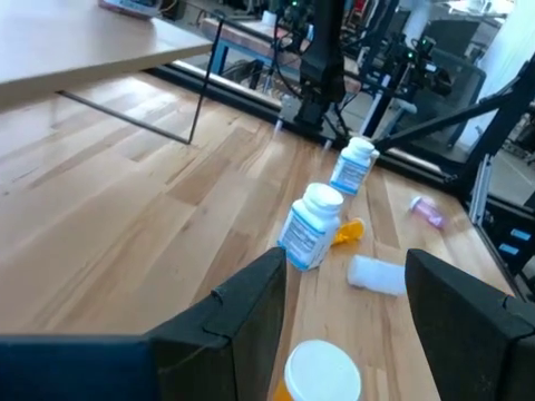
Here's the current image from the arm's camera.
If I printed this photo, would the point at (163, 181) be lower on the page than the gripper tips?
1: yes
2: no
2

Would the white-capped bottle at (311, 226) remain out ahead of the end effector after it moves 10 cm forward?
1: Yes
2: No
1

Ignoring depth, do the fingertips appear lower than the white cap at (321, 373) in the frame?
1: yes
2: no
2

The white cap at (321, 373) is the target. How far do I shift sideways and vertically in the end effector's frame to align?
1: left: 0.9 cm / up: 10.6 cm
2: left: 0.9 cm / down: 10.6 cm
2

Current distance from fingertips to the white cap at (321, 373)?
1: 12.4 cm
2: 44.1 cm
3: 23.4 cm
1

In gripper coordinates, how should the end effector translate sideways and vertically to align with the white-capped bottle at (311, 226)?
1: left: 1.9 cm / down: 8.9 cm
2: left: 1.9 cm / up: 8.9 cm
1

